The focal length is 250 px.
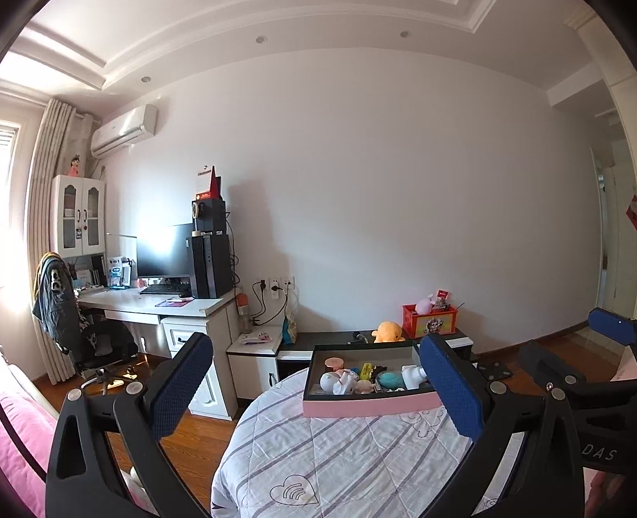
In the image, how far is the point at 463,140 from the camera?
1.540 metres

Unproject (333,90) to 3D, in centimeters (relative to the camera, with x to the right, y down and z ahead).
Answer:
(11.5, -126.3, 156.4)

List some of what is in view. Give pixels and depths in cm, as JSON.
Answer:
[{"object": "bed", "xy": [340, 453], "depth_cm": 32.5}, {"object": "pink box", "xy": [370, 405], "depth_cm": 42.0}]

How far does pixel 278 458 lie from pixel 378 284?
4.649ft

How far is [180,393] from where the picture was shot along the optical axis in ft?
0.243

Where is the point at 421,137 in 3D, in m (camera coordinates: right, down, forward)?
(0.754, -0.890, 1.560)

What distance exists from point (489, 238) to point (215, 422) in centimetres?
228.2

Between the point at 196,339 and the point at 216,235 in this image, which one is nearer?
the point at 196,339

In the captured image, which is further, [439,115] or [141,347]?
[141,347]

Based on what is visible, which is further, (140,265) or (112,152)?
(112,152)

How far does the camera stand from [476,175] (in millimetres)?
1554

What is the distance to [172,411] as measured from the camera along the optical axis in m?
0.067

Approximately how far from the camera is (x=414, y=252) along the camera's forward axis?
161.7 cm

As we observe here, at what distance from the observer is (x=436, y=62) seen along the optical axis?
1480mm

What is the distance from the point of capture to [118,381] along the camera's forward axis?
1352mm

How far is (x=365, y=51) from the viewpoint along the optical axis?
1514mm

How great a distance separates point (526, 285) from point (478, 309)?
0.577 m

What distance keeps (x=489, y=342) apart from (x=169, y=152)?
306.7 centimetres
